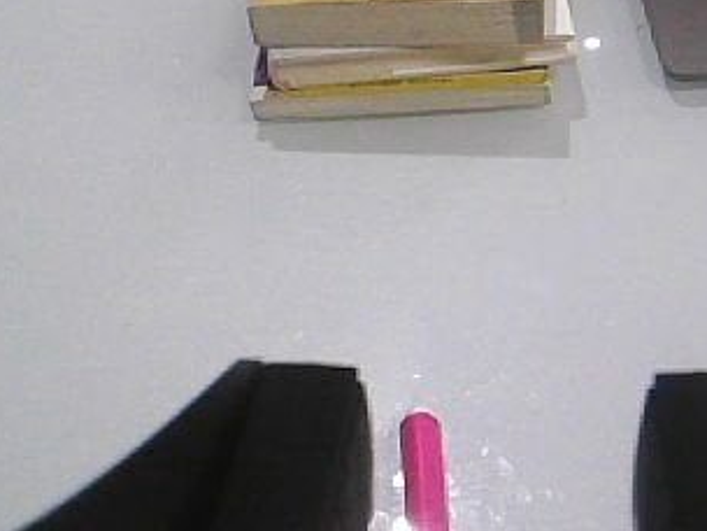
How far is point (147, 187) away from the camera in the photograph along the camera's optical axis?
0.574 meters

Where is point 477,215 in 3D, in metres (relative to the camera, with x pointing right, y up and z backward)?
(0.058, 0.023, -0.532)

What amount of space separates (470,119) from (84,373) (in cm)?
22.1

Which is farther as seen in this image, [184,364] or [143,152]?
[143,152]

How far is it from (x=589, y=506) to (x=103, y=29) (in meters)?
0.404

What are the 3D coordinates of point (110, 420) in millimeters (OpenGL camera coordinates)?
(-96, -61, -482)

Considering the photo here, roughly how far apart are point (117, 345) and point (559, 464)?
19.6 centimetres

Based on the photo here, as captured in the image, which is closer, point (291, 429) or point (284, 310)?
point (291, 429)

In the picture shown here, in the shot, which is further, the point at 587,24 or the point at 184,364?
the point at 587,24

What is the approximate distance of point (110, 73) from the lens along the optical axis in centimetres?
64.0

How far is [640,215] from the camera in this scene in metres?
0.518

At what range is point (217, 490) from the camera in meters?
0.097

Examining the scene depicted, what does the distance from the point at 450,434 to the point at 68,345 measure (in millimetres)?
171

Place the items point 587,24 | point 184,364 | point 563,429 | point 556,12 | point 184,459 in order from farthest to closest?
point 587,24
point 556,12
point 184,364
point 563,429
point 184,459

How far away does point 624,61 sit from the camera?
0.595 meters

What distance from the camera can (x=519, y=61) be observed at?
568 millimetres

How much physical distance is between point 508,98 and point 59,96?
9.45 inches

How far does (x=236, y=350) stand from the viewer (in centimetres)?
49.8

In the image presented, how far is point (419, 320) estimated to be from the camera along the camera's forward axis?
0.494 metres

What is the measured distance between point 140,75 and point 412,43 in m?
0.161

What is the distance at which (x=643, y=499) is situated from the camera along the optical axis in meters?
0.106

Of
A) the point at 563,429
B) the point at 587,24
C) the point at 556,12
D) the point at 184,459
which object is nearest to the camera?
the point at 184,459

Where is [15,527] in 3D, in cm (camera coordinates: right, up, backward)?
(-12.3, -9.6, -45.5)
